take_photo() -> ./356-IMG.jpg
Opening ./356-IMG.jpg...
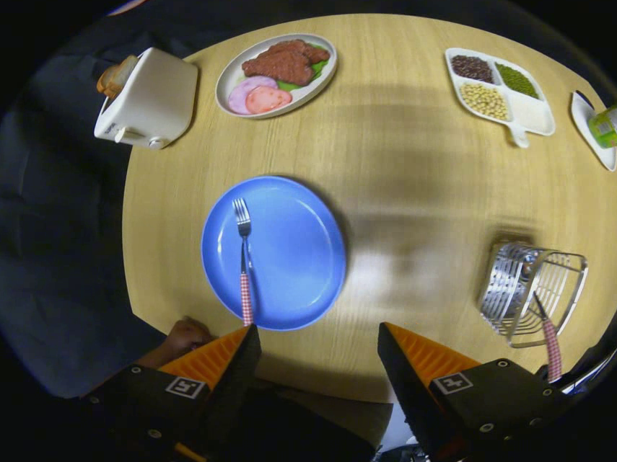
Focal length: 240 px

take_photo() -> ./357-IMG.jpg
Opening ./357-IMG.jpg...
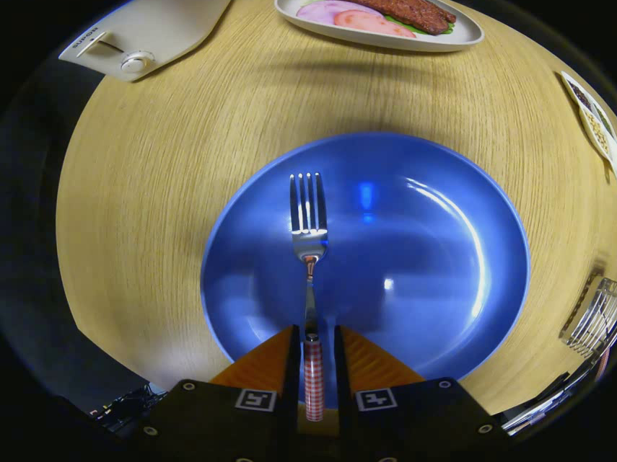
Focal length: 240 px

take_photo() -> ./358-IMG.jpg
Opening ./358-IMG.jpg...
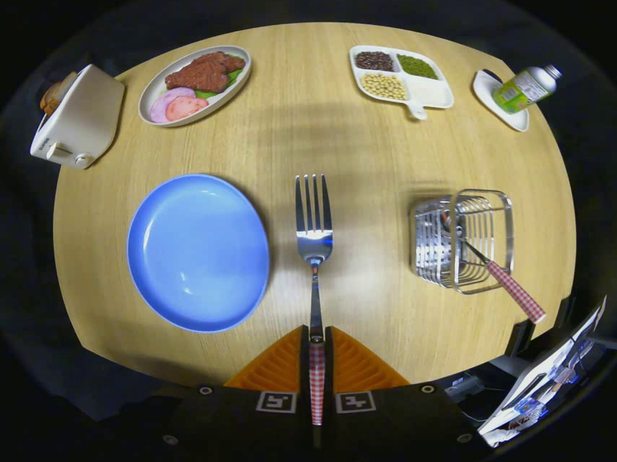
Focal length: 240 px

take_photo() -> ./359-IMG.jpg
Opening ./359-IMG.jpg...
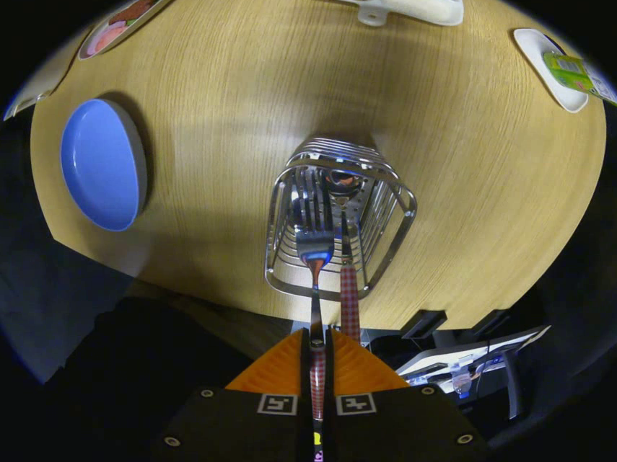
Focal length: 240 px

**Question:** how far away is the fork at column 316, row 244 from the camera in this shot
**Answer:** roughly 0.160 meters

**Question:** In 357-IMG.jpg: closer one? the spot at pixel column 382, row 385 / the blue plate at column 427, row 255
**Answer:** the spot at pixel column 382, row 385

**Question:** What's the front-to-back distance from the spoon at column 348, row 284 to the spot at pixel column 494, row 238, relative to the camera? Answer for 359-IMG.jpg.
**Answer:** roughly 0.057 meters

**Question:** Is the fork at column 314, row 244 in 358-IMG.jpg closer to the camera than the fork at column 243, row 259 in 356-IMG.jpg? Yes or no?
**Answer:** yes

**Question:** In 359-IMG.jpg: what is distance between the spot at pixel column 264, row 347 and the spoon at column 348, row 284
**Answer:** roughly 0.246 meters

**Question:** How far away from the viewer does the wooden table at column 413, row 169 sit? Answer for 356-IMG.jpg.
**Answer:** roughly 0.236 meters

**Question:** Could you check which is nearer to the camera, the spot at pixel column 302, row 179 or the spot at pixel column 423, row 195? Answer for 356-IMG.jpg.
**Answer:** the spot at pixel column 423, row 195

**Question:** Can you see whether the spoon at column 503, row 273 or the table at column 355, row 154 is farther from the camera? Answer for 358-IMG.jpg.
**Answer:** the table

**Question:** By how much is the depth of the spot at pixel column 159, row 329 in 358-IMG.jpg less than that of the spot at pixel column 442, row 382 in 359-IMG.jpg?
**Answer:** 0.163 meters

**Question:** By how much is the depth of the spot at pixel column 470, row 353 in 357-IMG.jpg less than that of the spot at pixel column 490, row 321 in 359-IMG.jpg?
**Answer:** 0.177 meters

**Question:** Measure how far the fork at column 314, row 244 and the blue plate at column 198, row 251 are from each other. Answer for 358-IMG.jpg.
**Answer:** roughly 0.179 meters

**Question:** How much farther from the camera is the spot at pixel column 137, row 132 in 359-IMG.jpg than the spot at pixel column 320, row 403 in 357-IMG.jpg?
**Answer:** 0.067 meters

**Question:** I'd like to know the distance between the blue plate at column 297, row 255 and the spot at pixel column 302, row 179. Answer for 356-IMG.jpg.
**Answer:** roughly 0.107 meters

